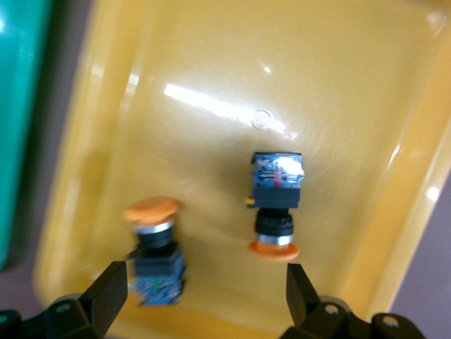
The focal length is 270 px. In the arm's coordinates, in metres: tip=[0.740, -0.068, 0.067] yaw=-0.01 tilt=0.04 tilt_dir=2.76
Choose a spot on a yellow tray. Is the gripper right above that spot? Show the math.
Yellow tray: pixel (212, 63)
Where the gripper would land: (216, 234)
Gap right in the image ≈ -0.001 m
Gap up in the image ≈ 0.136 m
Image right, in the arm's axes = (cos(yaw), sin(yaw)) = (cos(-0.01), sin(-0.01)) = (1.000, -0.010)
Image up, in the arm's axes = (-sin(yaw), cos(yaw)) = (0.010, 1.000)
Move = gap right × image right + gap up × image up = -0.001 × (1.000, -0.010) + 0.136 × (0.010, 1.000) = (0.000, 0.136) m
Target = tip + move = (0.740, -0.068) + (0.000, 0.136) = (0.740, 0.068) m
Distance to move = √(0.000² + 0.136²) = 0.136 m
Lined up (within 0.02 m)? 0.136 ≥ 0.02, so no
